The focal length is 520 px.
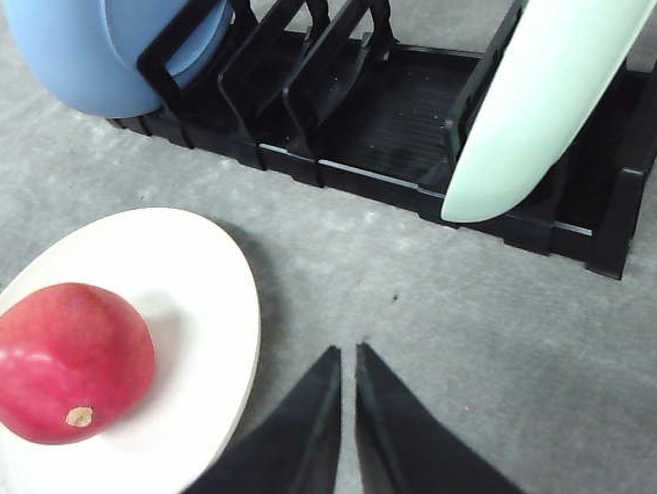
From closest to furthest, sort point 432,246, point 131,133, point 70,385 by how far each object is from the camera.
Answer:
point 70,385 < point 432,246 < point 131,133

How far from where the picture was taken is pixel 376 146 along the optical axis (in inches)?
12.80

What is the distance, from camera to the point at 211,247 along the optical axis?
313 mm

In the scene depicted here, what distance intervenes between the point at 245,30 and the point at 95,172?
0.527 feet

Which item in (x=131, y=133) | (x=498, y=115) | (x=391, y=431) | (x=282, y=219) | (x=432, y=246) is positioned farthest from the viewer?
(x=131, y=133)

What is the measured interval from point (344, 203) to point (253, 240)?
0.06 meters

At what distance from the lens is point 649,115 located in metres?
0.19

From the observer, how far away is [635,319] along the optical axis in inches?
8.97

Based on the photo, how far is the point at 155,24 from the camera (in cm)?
33.8

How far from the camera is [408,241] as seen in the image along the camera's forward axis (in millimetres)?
288

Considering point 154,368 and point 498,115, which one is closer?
point 498,115

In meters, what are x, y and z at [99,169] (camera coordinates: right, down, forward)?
(-0.180, -0.061, 0.420)

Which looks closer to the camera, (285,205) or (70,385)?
(70,385)

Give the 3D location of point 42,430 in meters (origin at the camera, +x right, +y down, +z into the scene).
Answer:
(-0.133, 0.085, 0.251)

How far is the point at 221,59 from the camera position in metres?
0.40

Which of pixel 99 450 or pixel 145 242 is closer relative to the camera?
pixel 99 450

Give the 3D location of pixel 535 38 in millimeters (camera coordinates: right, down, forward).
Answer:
(52, -53, 131)

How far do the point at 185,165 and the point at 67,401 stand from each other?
19.2cm

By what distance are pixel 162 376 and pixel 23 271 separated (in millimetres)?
133

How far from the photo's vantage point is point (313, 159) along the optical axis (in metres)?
0.31

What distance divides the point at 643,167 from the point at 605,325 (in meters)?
0.08

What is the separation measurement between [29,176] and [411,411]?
1.479ft

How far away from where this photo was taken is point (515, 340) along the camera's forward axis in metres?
0.24
